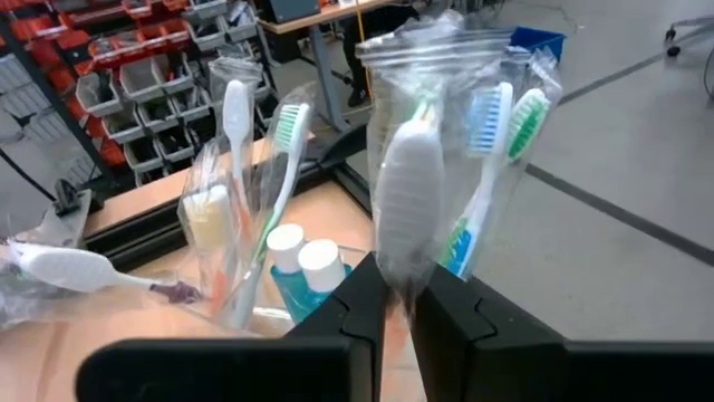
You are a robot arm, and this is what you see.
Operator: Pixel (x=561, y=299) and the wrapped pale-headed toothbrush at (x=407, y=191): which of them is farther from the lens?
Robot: pixel (x=561, y=299)
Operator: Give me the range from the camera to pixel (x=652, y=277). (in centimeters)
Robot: 116.4cm
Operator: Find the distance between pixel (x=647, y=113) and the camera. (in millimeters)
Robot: 1932mm
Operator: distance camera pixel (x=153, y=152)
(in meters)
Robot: 1.870m
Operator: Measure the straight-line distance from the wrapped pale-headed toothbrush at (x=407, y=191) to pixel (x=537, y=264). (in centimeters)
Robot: 139.1cm
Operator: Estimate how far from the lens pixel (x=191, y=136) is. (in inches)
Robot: 72.6in
